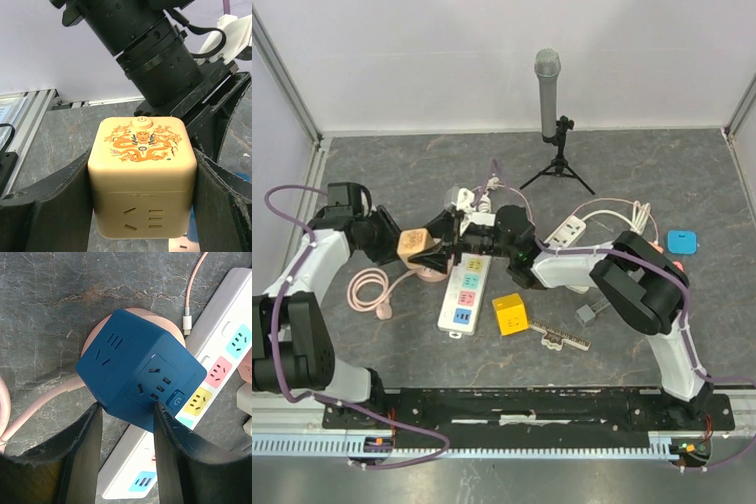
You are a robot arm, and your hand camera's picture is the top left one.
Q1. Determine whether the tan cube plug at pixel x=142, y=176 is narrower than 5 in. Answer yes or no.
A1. yes

